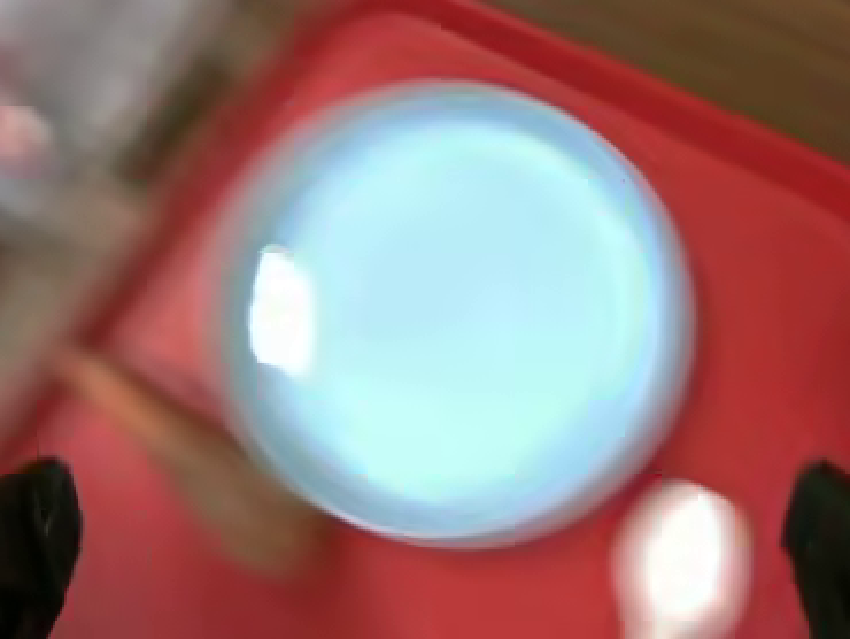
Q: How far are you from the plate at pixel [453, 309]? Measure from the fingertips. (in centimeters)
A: Approximately 21 cm.
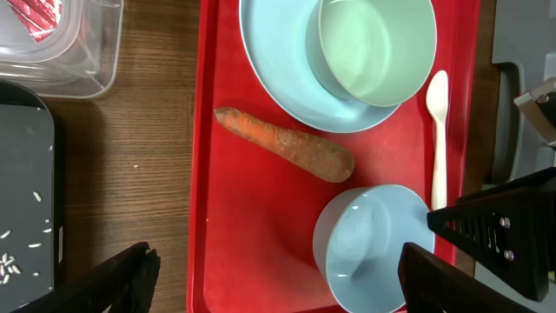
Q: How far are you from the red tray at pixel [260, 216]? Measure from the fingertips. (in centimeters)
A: Approximately 16 cm.
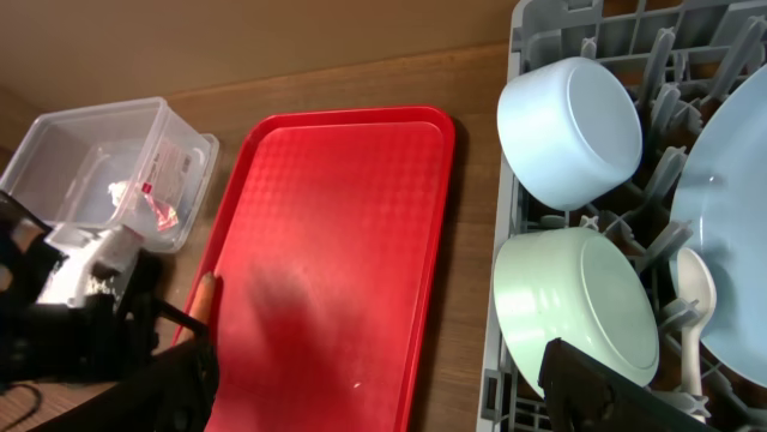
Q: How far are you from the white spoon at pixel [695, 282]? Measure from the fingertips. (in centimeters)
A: Approximately 26 cm.
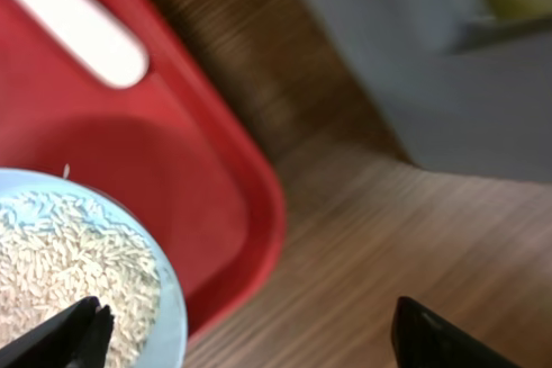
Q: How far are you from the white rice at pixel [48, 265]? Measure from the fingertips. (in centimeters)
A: Approximately 10 cm.
